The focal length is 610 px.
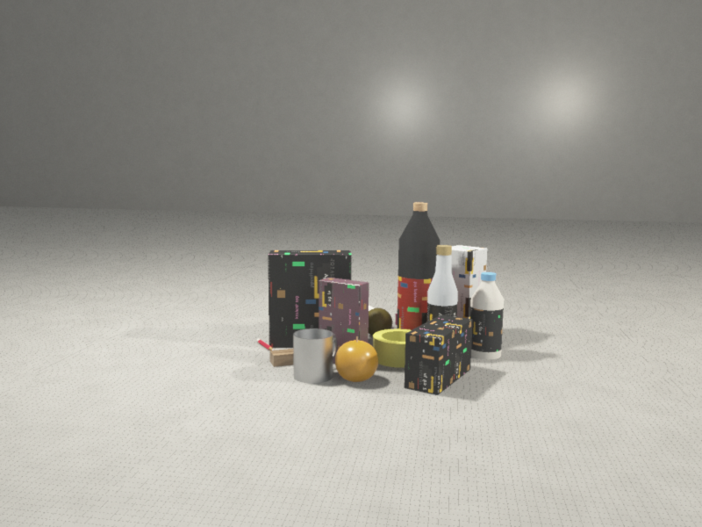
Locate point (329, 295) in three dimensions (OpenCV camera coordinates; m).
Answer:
(-0.042, 0.063, 1.198)

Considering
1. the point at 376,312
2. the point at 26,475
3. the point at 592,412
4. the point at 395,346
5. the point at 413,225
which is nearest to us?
the point at 26,475

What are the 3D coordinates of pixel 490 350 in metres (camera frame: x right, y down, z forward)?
(0.284, 0.178, 1.250)

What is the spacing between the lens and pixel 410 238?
1279mm

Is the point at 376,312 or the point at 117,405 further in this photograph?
the point at 376,312

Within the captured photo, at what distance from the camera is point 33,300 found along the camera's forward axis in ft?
5.69

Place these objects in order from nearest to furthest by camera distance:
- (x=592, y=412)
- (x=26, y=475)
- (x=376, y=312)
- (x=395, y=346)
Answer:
1. (x=26, y=475)
2. (x=592, y=412)
3. (x=395, y=346)
4. (x=376, y=312)

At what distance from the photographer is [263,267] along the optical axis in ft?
7.62

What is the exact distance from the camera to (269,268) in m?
1.29

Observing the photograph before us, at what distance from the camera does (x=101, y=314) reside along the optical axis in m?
1.58

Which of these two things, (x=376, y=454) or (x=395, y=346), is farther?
(x=395, y=346)

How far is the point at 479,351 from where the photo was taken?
125.5cm

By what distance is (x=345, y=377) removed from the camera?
3.604 ft

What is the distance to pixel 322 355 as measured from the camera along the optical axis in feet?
3.62

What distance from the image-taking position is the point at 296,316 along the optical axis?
1.30 metres

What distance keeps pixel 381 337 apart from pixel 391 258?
53.33 inches

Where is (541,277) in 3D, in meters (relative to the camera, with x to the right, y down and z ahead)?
(0.679, 0.048, 2.181)

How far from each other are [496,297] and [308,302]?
0.39 meters

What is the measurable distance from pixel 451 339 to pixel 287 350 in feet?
1.10

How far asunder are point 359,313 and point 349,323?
1.23 inches

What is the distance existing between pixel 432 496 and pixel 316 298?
62.6cm

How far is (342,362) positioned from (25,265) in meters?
1.73

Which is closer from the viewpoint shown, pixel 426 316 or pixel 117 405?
pixel 117 405
